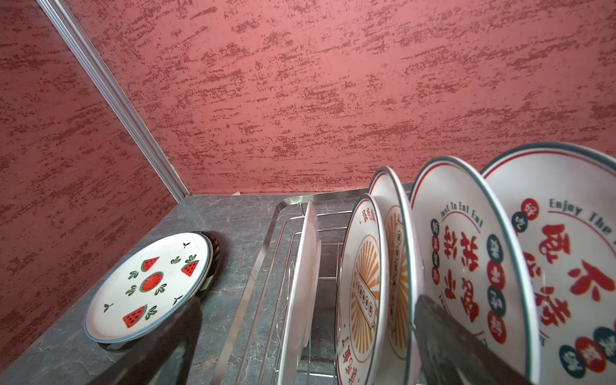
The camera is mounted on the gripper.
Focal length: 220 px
What's the approach-axis offset to the plain white plate located at 300,283 from the fingertips in cm? Just the number.
5.3
